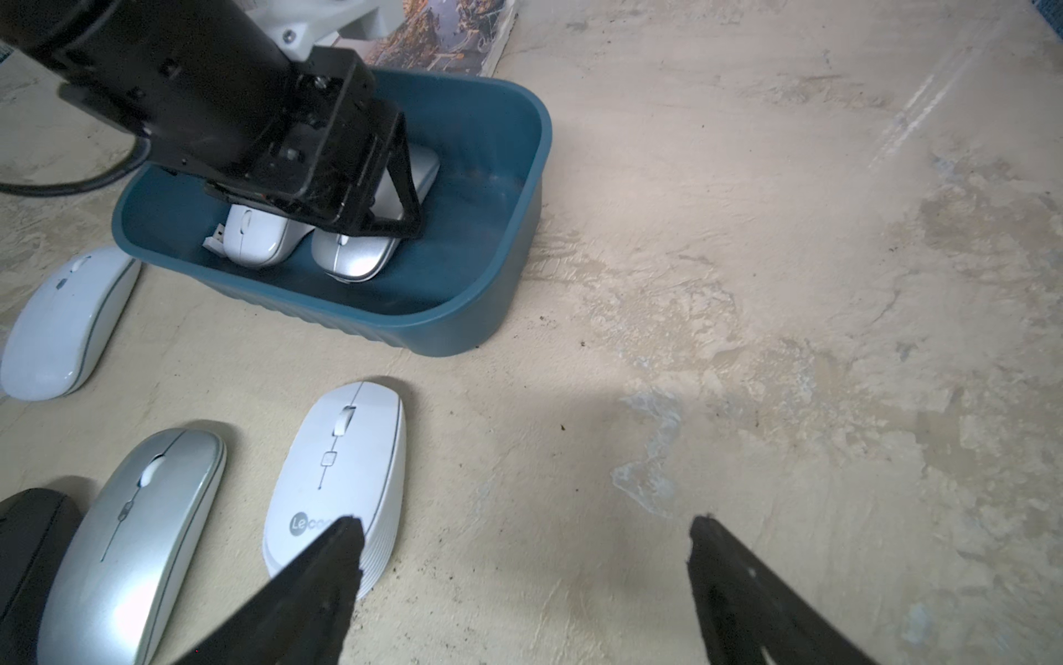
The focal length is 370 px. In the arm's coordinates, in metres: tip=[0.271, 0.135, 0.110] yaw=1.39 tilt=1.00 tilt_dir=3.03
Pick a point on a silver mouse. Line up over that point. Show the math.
Silver mouse: at (357, 260)
Going straight down, the gripper lands at: (549, 554)
Error right in the picture ≈ -0.123 m
Error up in the picture ≈ 0.157 m
Picture right, in the arm's axes = (cos(yaw), sin(yaw)) = (cos(1.39), sin(1.39)) = (0.180, 0.984)
Picture up, in the arm's axes = (-sin(yaw), cos(yaw)) = (-0.984, 0.180)
Move = error right · picture right + error up · picture up = -0.123 · (0.180, 0.984) + 0.157 · (-0.984, 0.180) = (-0.177, -0.093) m
Target = tip + move = (0.271, 0.135) + (-0.177, -0.093) = (0.094, 0.042) m
Distance to move = √((-0.177)² + (-0.093)²) = 0.200 m
Lined up before moving (within 0.02 m)? 0.200 ≥ 0.02, so no
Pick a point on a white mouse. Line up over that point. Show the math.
White mouse: at (257, 236)
Going straight down, the gripper lands at: (549, 554)
Error right in the picture ≈ -0.196 m
Error up in the picture ≈ 0.175 m
Picture right, in the arm's axes = (cos(yaw), sin(yaw)) = (cos(1.39), sin(1.39)) = (0.180, 0.984)
Picture up, in the arm's axes = (-sin(yaw), cos(yaw)) = (-0.984, 0.180)
Move = error right · picture right + error up · picture up = -0.196 · (0.180, 0.984) + 0.175 · (-0.984, 0.180) = (-0.207, -0.161) m
Target = tip + move = (0.271, 0.135) + (-0.207, -0.161) = (0.064, -0.026) m
Distance to move = √((-0.207)² + (-0.161)²) = 0.262 m
Lined up before moving (within 0.02 m)? 0.262 ≥ 0.02, so no
